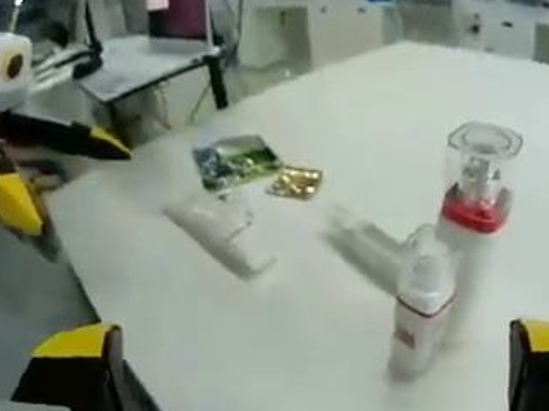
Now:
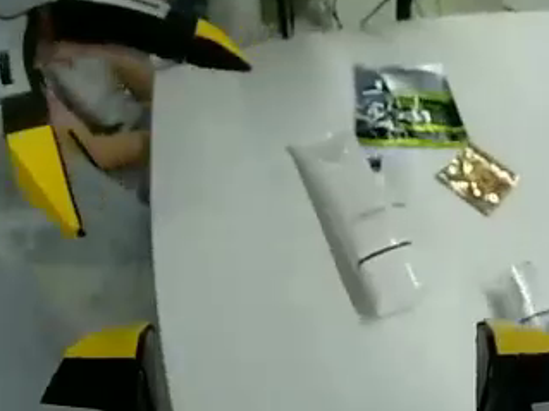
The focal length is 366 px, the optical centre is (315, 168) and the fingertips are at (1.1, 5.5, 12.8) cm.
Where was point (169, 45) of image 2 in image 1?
[76, 146]
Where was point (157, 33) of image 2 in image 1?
[66, 138]
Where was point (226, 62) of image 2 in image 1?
[116, 154]
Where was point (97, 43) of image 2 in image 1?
[27, 147]
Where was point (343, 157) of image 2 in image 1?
[199, 201]
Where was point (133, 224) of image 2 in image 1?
[66, 277]
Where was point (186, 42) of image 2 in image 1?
[87, 142]
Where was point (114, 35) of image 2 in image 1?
[40, 139]
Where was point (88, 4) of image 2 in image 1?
[20, 116]
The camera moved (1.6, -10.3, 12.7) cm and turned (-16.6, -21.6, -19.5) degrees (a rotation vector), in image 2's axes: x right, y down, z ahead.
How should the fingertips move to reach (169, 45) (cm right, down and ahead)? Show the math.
Match in image 1: (76, 146)
Lens distortion: too large to triangulate
Estimated depth ~ 21.7 cm
Right of the camera ~ -9.6 cm
Down from the camera ~ -8.1 cm
From the fingertips = (right, down, depth) - fingertips = (-9.6, -8.1, 21.7) - (1.1, 5.5, 12.8) = (-10.7, -13.6, 8.9) cm
Between the fingers? no
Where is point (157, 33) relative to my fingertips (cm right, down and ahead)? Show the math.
Match in image 1: (66, 138)
Lens distortion: too large to triangulate
Estimated depth ~ 21.1 cm
Right of the camera ~ -10.3 cm
Down from the camera ~ -8.8 cm
From the fingertips = (right, down, depth) - fingertips = (-10.3, -8.8, 21.1) - (1.1, 5.5, 12.8) = (-11.4, -14.3, 8.3) cm
Between the fingers? no
